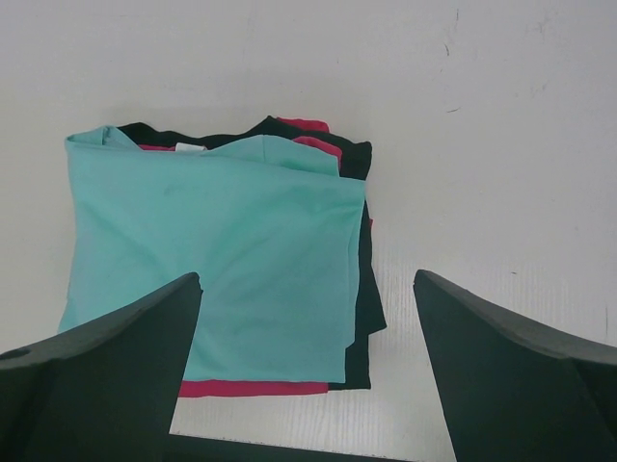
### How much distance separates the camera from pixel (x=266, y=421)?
I'd say 35.5 cm.

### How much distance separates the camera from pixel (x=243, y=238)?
I'd say 30.3 cm.

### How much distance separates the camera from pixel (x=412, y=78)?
I'd say 39.4 cm.

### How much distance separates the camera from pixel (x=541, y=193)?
I'd say 36.9 cm.

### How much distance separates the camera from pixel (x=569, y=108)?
I'd say 37.9 cm.

